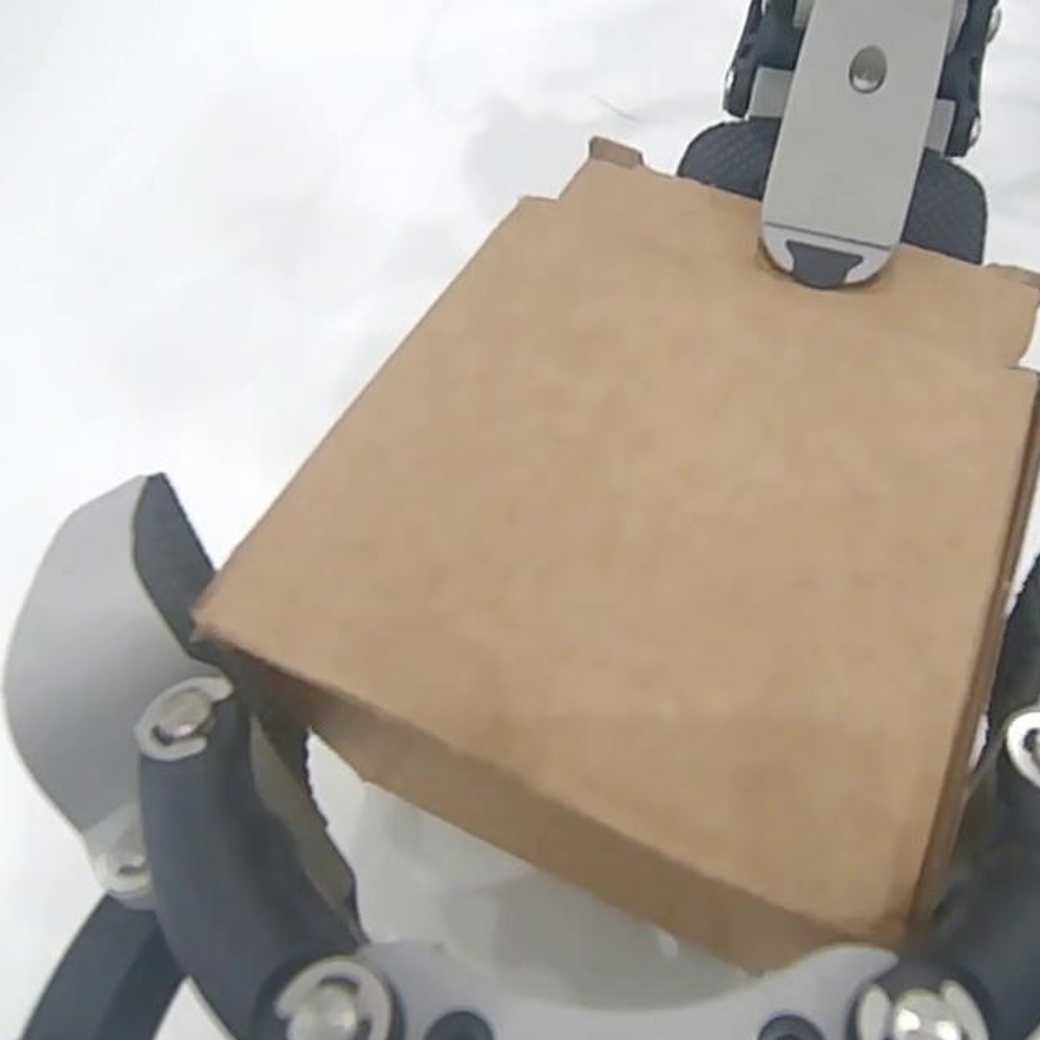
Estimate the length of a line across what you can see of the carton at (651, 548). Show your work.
Real size ≈ 8.6 cm
Edge pixels: (318, 445), (995, 654)
Size in pixels = √((995 − 318)² + (654 − 445)²) = 709 px
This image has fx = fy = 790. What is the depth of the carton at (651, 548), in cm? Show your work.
Distance = focal length × real size ÷ size in pixels = 790 × 8.6 ÷ 709 = 9.6 cm
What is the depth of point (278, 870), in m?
0.069
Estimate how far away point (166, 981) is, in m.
0.076
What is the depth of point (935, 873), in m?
0.078
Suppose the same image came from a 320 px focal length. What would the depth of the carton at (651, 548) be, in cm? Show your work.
Distance = focal length × real size ÷ size in pixels = 320 × 8.6 ÷ 709 = 3.9 cm
